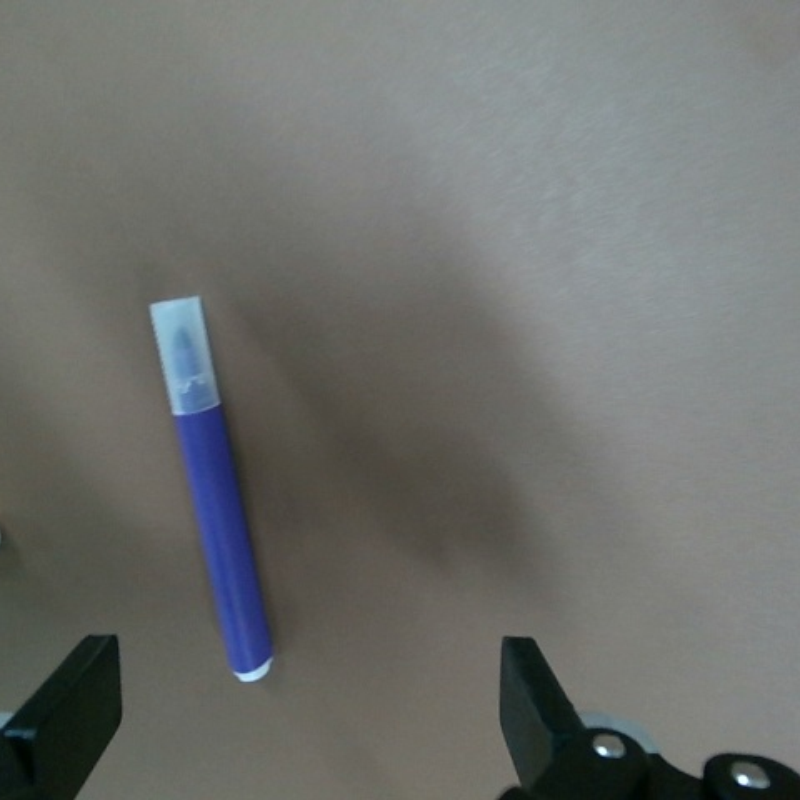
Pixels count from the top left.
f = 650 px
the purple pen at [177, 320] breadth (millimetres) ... 15
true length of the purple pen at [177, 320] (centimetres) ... 13
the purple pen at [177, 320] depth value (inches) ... 8
